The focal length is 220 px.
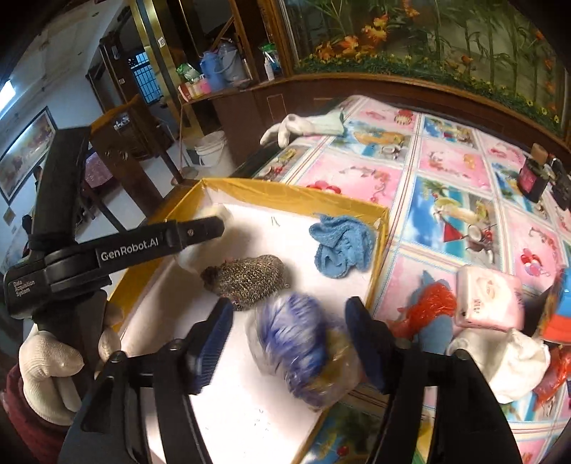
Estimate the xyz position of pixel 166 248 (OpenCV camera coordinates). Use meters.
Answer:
(-0.072, 0.002, 0.115)

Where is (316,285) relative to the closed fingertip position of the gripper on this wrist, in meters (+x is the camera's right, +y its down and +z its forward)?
(0.021, -0.003, 0.050)

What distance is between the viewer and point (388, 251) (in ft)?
0.627

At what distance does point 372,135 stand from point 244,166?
22.9cm

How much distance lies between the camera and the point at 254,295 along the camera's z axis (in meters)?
0.165

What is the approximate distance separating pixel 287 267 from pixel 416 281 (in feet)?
0.381

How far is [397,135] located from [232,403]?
44.1 cm

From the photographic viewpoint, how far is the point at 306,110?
1183mm

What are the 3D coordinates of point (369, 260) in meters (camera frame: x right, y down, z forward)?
(0.061, 0.012, 0.160)

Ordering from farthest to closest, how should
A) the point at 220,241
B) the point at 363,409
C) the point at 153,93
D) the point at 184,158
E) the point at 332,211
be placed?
the point at 153,93 > the point at 184,158 > the point at 220,241 > the point at 332,211 > the point at 363,409

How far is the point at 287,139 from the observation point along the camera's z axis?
0.340 m

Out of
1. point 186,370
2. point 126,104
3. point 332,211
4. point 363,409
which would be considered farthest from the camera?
point 126,104

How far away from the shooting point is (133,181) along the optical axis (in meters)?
0.695

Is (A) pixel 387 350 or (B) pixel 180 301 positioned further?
(B) pixel 180 301

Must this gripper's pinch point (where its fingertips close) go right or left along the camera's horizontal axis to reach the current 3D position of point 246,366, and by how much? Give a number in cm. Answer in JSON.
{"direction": "left", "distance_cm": 3.4}

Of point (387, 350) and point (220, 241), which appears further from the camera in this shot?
point (220, 241)

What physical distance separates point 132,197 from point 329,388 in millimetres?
979

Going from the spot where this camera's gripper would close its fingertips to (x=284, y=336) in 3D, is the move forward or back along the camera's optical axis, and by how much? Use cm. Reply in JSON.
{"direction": "back", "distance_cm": 3.2}

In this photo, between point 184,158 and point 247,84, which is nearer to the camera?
point 247,84

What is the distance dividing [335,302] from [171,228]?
13.0 centimetres

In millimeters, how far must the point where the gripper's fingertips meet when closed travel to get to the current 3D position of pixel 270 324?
29

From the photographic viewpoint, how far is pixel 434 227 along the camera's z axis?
19.5cm

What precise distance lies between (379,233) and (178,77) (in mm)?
1991

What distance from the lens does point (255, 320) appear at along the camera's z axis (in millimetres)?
110

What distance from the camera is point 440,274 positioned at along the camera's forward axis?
0.163 meters

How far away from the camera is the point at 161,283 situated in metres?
0.210

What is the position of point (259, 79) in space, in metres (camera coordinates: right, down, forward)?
(-0.192, -1.078, 1.126)
